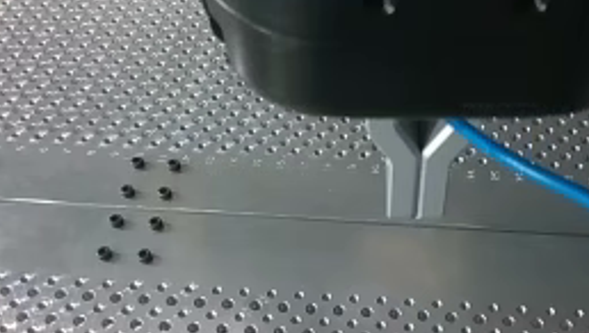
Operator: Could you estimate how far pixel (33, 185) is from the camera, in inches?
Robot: Approximately 23.0 in.
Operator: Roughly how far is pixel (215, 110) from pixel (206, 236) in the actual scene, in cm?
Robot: Around 13.7 cm.
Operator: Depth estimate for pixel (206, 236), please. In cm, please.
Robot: Approximately 54.1 cm.
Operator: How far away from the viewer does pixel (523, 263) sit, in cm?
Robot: It's about 50.6 cm away.
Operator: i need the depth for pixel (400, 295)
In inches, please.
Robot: Looks like 19.5 in.
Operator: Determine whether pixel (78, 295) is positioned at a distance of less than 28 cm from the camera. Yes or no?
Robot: no
